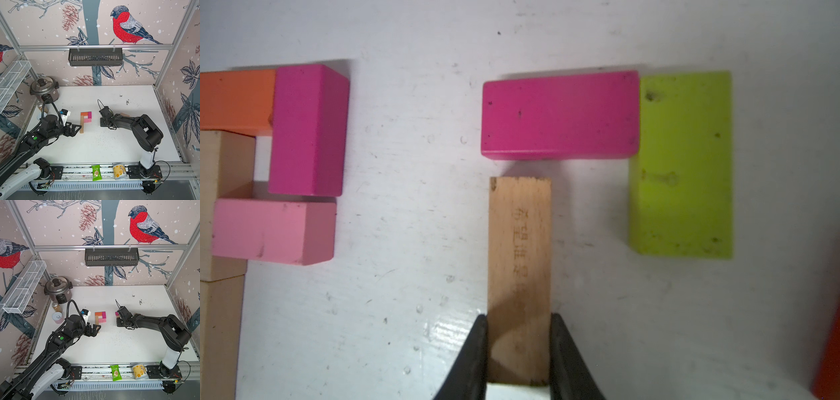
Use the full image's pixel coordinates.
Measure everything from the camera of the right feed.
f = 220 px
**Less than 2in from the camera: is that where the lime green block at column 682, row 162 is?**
No

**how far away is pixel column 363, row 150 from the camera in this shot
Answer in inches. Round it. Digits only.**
5

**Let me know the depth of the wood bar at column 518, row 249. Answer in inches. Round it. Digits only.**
3

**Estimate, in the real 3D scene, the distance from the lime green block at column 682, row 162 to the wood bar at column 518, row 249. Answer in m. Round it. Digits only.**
0.07

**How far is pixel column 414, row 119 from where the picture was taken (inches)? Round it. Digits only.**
4

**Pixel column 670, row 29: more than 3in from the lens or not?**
Yes

